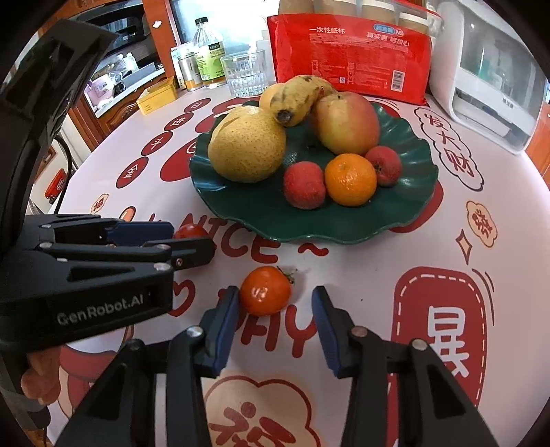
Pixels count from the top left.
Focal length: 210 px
Input: does the spot at pixel [299, 325] sit closer to the lens than the spot at pixel [368, 158] does
Output: yes
Input: Between the spot at pixel [428, 116] and the spot at pixel [163, 383], which is further from where the shot was taken?
Output: Checking the spot at pixel [163, 383] against the spot at pixel [428, 116], the farther from the camera turns out to be the spot at pixel [428, 116].
Input: From the camera, how far is the spot at pixel [388, 347]? No need to be exact.
Output: From the lens, the spot at pixel [388, 347] is about 69 mm away.
